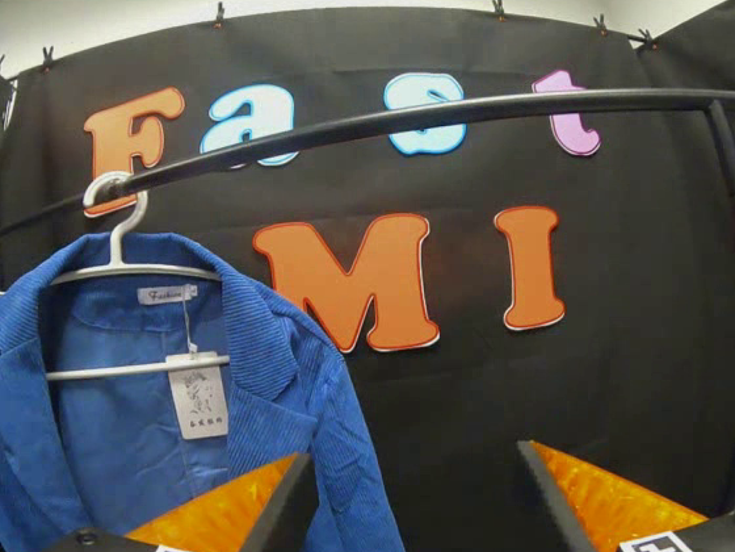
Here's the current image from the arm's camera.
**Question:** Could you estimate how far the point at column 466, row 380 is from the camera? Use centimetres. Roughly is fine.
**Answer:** 89 centimetres

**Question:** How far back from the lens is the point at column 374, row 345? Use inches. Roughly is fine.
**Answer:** 35 inches

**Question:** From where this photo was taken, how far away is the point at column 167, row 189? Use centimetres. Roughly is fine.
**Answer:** 88 centimetres

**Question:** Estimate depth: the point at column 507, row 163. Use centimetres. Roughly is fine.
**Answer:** 95 centimetres

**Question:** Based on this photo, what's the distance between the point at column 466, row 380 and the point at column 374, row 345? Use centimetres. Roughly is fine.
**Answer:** 23 centimetres

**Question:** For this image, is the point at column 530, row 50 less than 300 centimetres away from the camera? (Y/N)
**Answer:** Y

